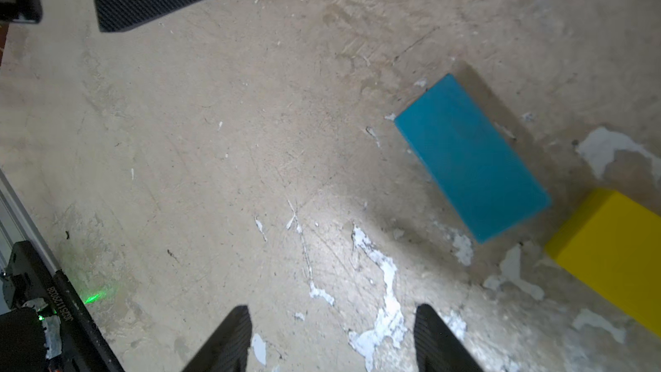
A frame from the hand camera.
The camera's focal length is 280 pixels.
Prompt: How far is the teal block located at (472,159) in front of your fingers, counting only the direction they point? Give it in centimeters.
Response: The teal block located at (472,159): 3.8 cm.

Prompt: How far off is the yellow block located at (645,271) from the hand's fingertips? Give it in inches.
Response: I estimate 4.1 in.

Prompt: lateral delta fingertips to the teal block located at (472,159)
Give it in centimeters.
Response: Close to 5.6 cm right.

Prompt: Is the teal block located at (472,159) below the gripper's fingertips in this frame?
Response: No.

